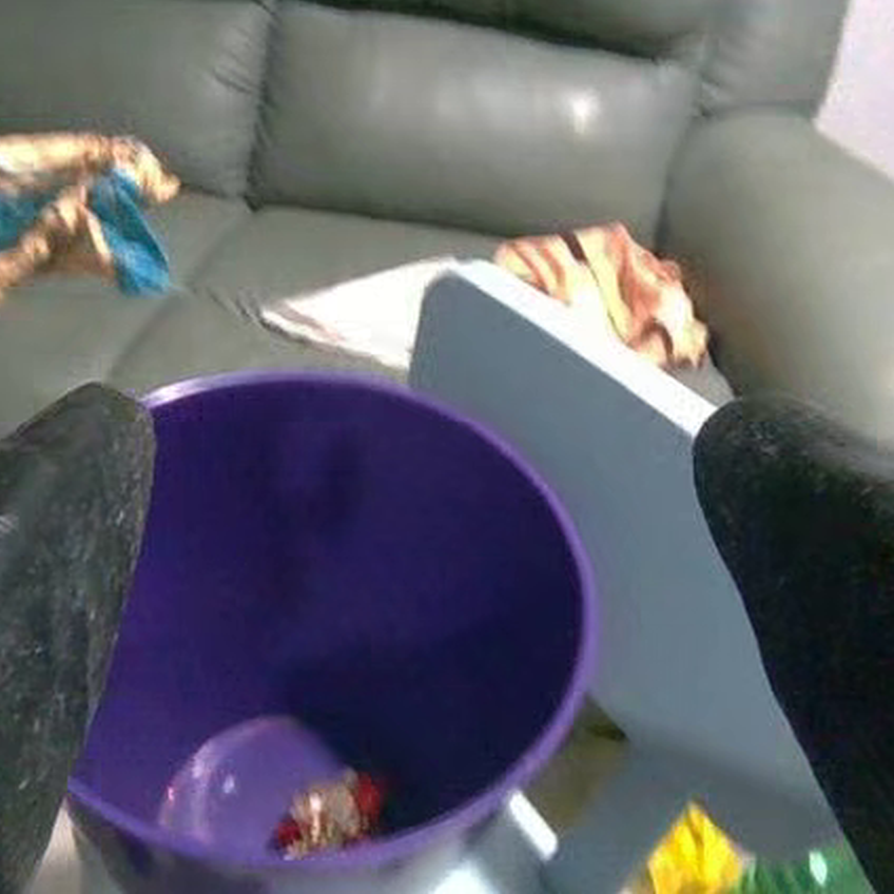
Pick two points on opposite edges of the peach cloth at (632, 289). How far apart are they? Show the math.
Real size ≈ 20.7 cm
Opposite edges: (546, 236), (707, 337)
Size in the image = √((707 − 546)² + (337 − 236)²) = 190 px
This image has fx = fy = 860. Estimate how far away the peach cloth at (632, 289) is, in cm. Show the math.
Distance from the camera = focal length × real size / size in the image = 860 × 20.7 / 190 = 93.7 cm
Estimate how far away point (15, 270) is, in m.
0.313
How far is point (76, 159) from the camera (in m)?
0.328
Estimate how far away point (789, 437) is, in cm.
8.4
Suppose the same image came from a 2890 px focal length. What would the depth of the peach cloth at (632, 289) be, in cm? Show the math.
Distance from the camera = focal length × real size / size in the image = 2890 × 20.7 / 190 = 314.9 cm
